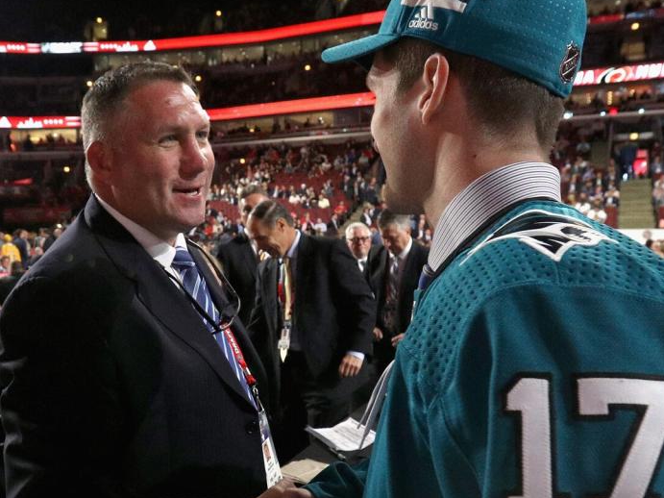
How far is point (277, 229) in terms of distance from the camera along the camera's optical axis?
470 cm

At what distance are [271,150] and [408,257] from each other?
27.1m

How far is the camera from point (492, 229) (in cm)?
82

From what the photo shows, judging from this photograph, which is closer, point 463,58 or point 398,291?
point 463,58

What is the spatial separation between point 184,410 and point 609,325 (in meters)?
1.10

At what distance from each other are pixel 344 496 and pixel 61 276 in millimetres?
823

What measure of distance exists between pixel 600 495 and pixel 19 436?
1.22m

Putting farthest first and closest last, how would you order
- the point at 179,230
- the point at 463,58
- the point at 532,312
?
the point at 179,230
the point at 463,58
the point at 532,312

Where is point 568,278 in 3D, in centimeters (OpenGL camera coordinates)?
(26, -3, -66)

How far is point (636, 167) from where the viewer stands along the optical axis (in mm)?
21627

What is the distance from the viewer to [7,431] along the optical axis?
4.51ft

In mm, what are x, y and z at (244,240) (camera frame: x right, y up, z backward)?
(-808, 74, -5492)

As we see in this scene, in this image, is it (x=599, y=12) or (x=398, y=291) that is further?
(x=599, y=12)

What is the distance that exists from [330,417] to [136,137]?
11.3 ft

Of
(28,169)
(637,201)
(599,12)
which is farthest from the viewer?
(28,169)

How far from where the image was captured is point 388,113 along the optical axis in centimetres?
103

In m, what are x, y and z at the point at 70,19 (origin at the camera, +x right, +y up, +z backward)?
(-16.31, 14.29, -37.09)

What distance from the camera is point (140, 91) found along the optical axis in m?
1.63

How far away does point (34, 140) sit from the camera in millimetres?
36290

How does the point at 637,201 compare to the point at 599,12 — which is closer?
the point at 637,201

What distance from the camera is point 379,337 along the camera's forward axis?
6118 millimetres

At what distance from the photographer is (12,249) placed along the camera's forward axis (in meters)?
13.4

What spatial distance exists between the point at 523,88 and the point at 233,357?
1175 millimetres
